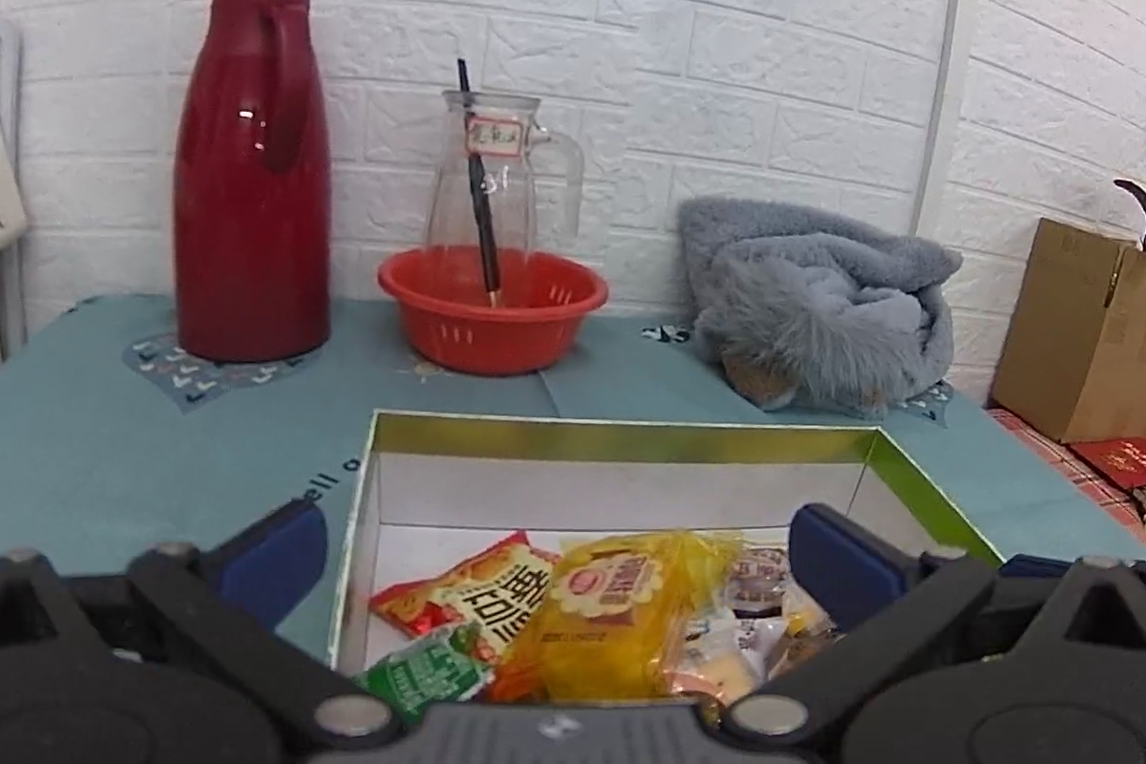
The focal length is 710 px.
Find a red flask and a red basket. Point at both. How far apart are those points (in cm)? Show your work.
Red flask: pixel (253, 146), depth ≈ 46.9 cm
Red basket: pixel (481, 340), depth ≈ 52.0 cm
Offset across the image ≈ 21.7 cm
Depth offset = 52.0 - 46.9 = 5.1 cm
Distance = √(offset across the image² + depth offset²) = √(21.7² + 5.1²) = 22.3 cm
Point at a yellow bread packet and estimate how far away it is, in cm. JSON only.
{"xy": [619, 603], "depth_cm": 20.3}
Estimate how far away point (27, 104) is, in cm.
51.9
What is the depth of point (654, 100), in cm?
63.5
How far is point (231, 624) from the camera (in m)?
0.07
